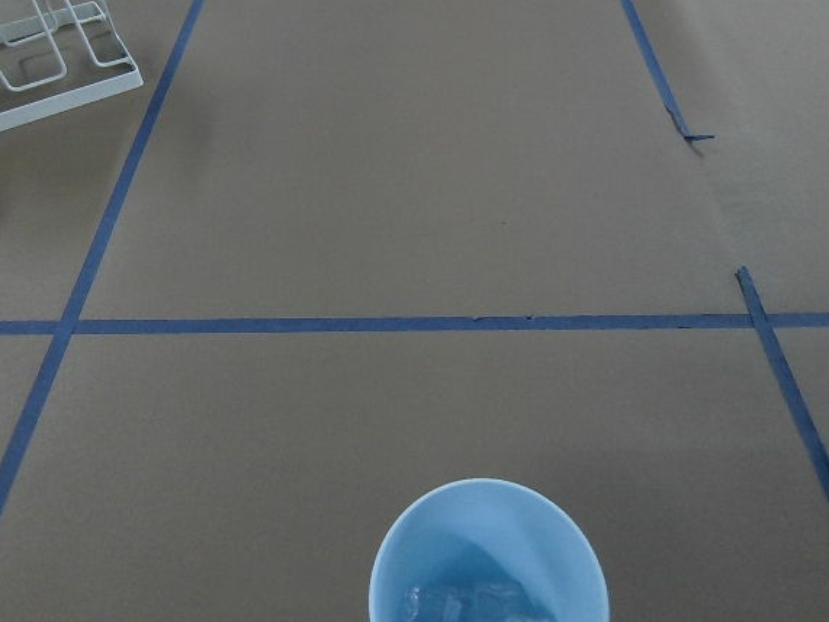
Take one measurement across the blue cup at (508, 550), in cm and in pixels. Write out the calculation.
Actual size ~ 7.0 cm
Edge pixels: (379, 550), (591, 550)
Size in pixels = 591 - 379 = 212 px
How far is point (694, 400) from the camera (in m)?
0.359
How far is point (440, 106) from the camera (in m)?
0.523
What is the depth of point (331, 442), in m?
0.341
